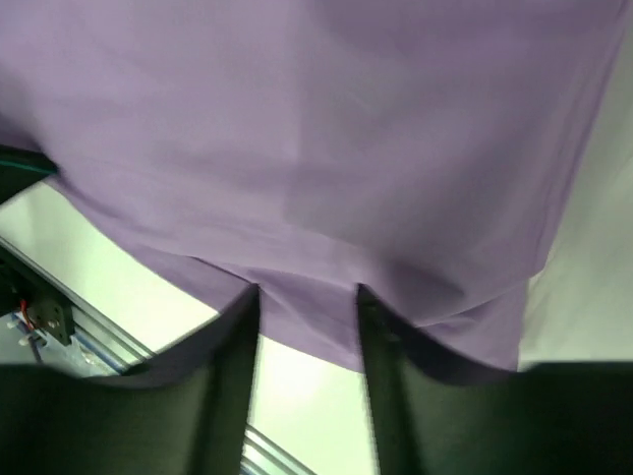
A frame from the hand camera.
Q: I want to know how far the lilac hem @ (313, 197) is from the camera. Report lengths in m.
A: 0.185 m
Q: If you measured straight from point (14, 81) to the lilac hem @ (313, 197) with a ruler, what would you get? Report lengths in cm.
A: 22.3 cm
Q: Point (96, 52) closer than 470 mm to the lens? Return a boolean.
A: true
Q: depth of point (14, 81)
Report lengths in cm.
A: 25.4 cm
